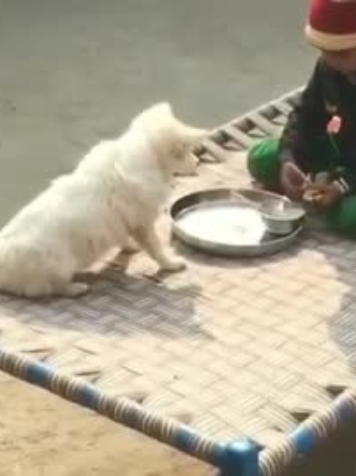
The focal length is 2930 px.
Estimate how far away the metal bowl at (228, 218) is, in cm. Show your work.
Opposite edges: (171, 223), (304, 223)
Actual size ~ 29.2 cm
Size in pixels = 304 - 171 = 133 px
Distance = focal length * actual size / size in pixels = 2930 * 29.2 / 133 = 643.3 cm
